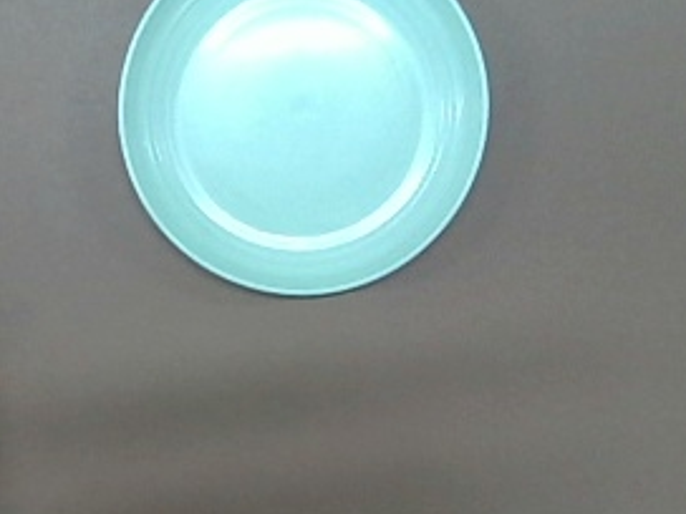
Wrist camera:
does the surface at <16, 399> exceed 10 in in distance from the camera
Return a boolean. -> True
How far are the surface at <248, 137> and the surface at <16, 399> from each other in inches? -> Around 8.1 in, point to point.
In the actual world, the surface at <61, 162> is how far from the surface at <674, 313> in inches? -> Looks like 14.2 in.
